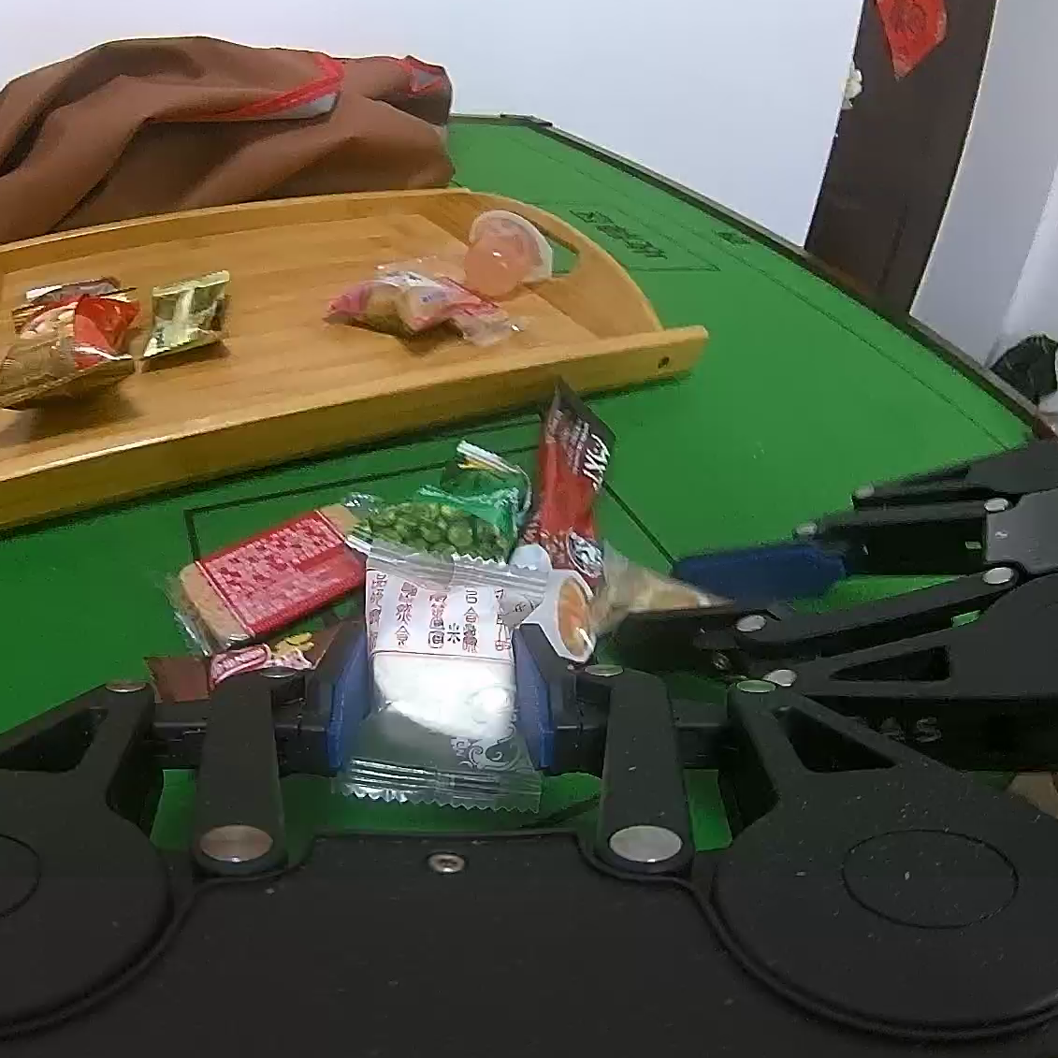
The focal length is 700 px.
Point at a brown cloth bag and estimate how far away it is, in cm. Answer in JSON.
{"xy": [169, 136], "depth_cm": 39.5}
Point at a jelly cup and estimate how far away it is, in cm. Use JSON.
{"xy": [506, 257], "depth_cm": 37.9}
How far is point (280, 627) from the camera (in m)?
0.199
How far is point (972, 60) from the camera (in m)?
1.452
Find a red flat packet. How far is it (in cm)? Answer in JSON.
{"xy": [272, 575], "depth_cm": 21.1}
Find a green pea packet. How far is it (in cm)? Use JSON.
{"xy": [459, 519], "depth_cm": 21.7}
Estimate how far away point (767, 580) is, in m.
0.203
